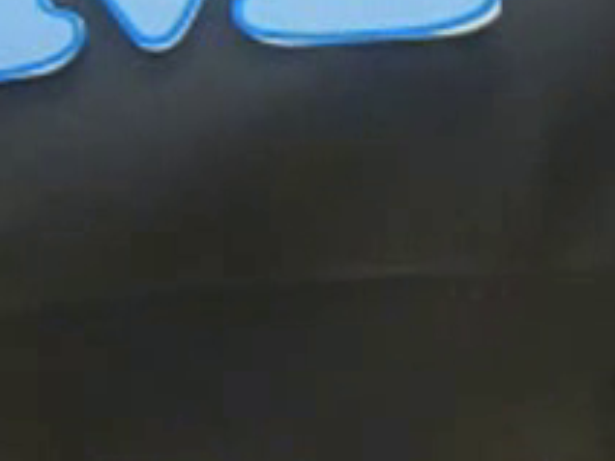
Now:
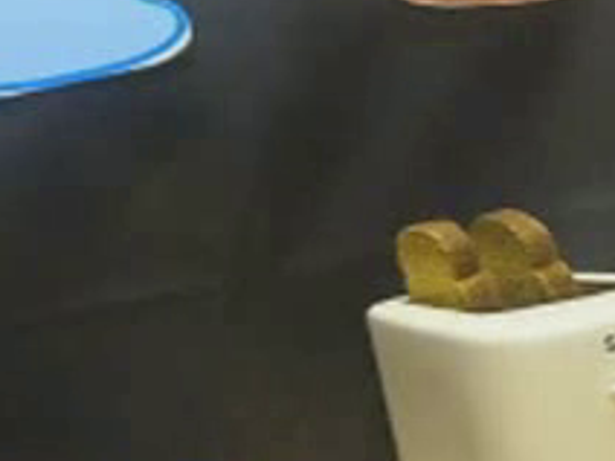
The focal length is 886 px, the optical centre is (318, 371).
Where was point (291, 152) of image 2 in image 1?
[586, 145]
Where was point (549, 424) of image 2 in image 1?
out of view
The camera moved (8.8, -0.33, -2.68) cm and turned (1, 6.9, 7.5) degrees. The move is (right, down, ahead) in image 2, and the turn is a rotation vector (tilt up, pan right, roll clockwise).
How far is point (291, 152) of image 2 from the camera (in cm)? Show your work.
In image 1: (586, 145)
Lens distortion: too large to triangulate
Depth by eye ≈ 49.5 cm
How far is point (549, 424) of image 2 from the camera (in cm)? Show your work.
In image 1: out of view, so can't triangulate
Depth by eye ≈ 32.8 cm
